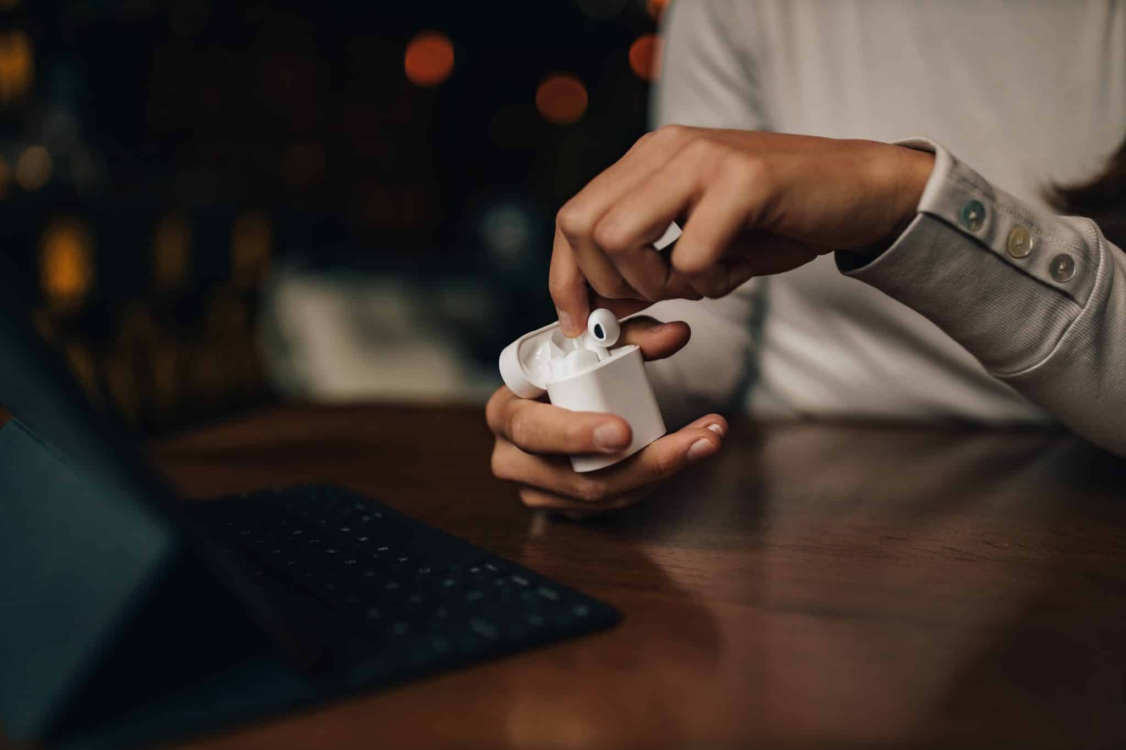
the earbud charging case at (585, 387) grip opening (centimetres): 4.7
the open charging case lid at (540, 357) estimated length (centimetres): 5.4
